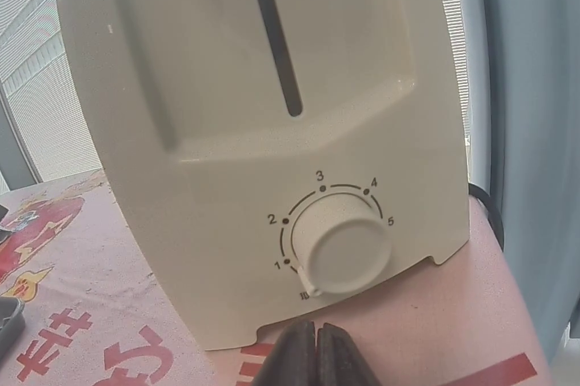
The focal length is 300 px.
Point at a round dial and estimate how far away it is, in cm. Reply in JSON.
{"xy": [339, 239], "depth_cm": 8.5}
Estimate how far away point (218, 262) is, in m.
0.092
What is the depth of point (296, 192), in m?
0.090
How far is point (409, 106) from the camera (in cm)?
9.2
